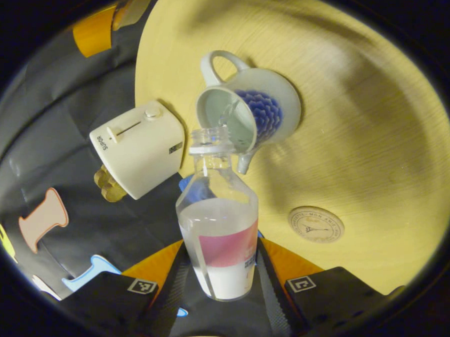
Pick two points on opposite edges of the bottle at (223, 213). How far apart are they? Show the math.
True size ≈ 5.2 cm
Opposite edges: (177, 213), (257, 213)
Apparent size = 257 - 177 = 80 px
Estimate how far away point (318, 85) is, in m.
0.11
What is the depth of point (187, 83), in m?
0.24
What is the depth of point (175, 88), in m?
0.27
